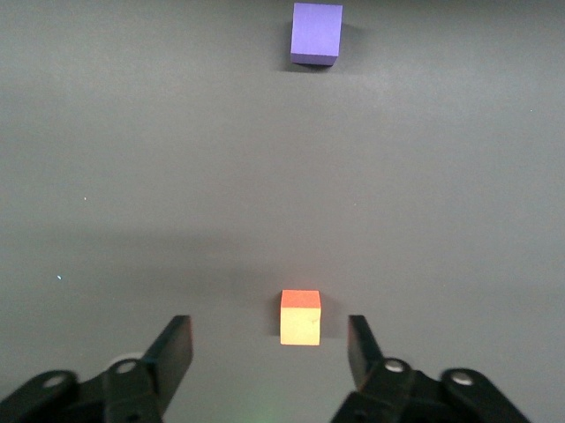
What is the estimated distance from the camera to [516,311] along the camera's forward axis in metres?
0.559

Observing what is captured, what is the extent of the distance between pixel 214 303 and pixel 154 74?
374 mm

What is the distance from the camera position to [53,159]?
535 mm

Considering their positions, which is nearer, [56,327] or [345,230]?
[345,230]

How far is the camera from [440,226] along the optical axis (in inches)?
21.06

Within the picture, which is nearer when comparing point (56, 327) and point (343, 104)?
point (343, 104)

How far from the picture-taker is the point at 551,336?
56.5cm

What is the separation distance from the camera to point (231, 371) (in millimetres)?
600

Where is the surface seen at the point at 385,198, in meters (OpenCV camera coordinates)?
(0.156, -0.022, 0.529)

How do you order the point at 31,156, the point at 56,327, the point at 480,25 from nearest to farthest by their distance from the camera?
the point at 480,25 → the point at 31,156 → the point at 56,327

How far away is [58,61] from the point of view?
50.5 centimetres

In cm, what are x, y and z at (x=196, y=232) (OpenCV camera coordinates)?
(-14.2, 3.1, 55.1)

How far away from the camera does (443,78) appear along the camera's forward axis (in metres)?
0.490

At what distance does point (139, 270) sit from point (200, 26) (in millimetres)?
393

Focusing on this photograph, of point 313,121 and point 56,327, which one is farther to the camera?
point 56,327

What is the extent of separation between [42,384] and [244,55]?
0.483 m

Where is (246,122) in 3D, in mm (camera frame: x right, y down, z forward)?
(-57, -137, 513)

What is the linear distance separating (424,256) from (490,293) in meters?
0.129

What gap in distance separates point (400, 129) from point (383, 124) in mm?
26

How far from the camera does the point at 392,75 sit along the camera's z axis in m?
0.492

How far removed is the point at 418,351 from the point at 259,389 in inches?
11.24

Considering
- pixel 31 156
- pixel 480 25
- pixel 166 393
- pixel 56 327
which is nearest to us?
pixel 166 393

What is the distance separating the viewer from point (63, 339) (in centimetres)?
60.0
